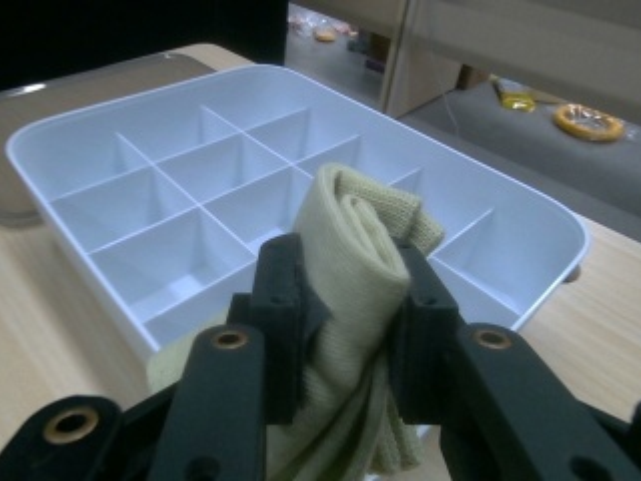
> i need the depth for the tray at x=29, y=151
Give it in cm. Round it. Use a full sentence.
The range from the camera to the tray at x=29, y=151 is 28 centimetres.
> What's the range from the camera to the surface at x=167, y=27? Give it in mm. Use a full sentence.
Along the camera's viewing axis, the surface at x=167, y=27 is 795 millimetres out.
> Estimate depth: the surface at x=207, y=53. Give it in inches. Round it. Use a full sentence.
The surface at x=207, y=53 has a depth from the camera of 23 inches.
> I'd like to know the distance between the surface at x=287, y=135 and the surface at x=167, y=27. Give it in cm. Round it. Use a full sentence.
As the crow flies, the surface at x=287, y=135 to the surface at x=167, y=27 is 57 centimetres.
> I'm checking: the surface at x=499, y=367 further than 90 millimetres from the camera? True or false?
false
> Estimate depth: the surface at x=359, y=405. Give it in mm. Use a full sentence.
Seen from the camera, the surface at x=359, y=405 lies at a depth of 89 millimetres.
